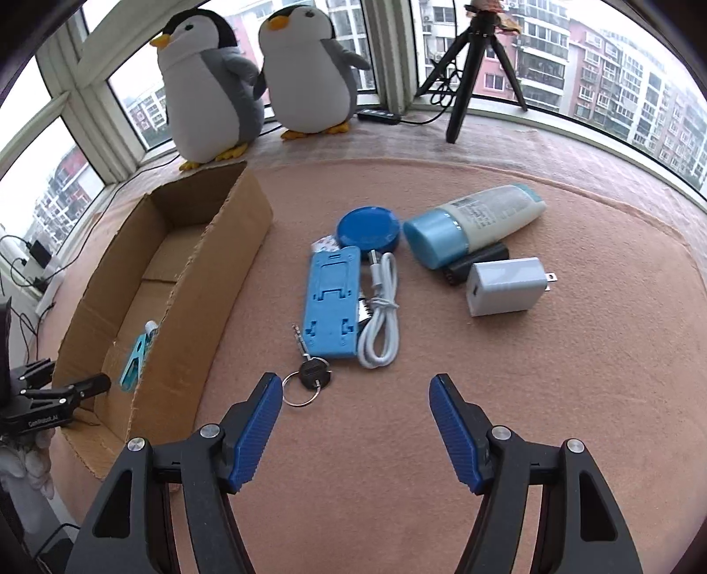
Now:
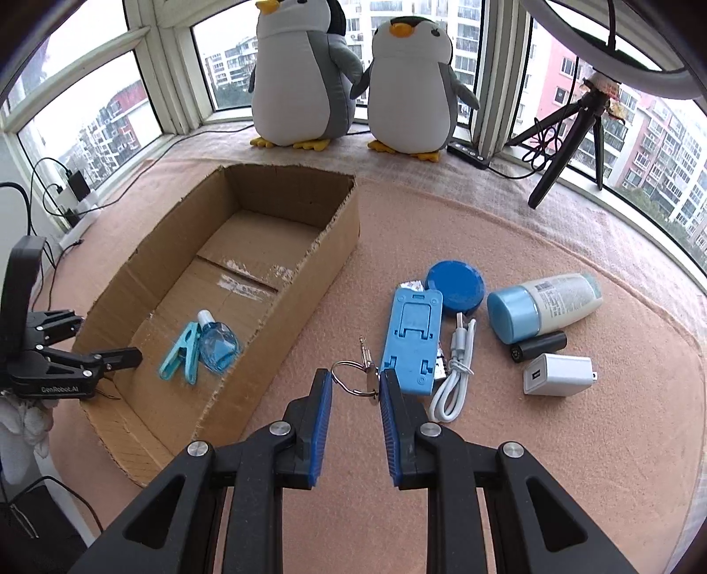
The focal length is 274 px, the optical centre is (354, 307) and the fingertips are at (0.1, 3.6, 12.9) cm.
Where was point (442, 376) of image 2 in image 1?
[365, 317]
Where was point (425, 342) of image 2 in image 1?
[344, 300]
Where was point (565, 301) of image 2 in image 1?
[493, 210]
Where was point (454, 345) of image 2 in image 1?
[373, 285]
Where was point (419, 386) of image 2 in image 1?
[340, 347]
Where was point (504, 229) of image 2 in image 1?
[419, 168]
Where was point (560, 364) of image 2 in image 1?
[499, 271]
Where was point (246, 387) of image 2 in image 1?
[176, 369]
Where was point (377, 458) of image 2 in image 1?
[318, 419]
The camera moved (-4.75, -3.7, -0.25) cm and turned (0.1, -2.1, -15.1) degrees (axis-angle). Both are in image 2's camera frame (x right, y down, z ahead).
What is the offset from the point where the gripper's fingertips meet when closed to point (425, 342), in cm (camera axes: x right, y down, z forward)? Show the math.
Same point in image 1: (344, 300)
Lens distortion: small
With the camera's turn undone = (344, 300) rotated by (-0.1, 2.1, 15.1) degrees = (356, 299)
Disparity in x = 356 - 425 = -69 px
Pixels from centre = 356 - 354 = 2 px
Depth = (focal length * move right - pixels from centre * move ahead) / disparity = (274 * (-4.75) - 2 * (-0.25)) / (-69) = (-1301.5 - (-0.5)) / (-69) = -1301 / (-69) = 18.9 cm
Right of the camera: about 5.0 cm
Down from the camera: about 2.5 cm
From the fingertips = (right, down, depth) - fingertips = (5.0, 2.5, 18.9) - (0.1, 3.6, 12.9) = (4.9, -1.1, 6.0) cm
Between the fingers? no
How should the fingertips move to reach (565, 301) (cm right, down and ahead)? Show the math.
Same point in image 1: (493, 210)
Lens distortion: too large to triangulate
Depth by eye: about 17.7 cm
Right of the camera: about 17.4 cm
Down from the camera: about -0.5 cm
From the fingertips = (right, down, depth) - fingertips = (17.4, -0.5, 17.7) - (0.1, 3.6, 12.9) = (17.3, -4.1, 4.8) cm
Between the fingers? no
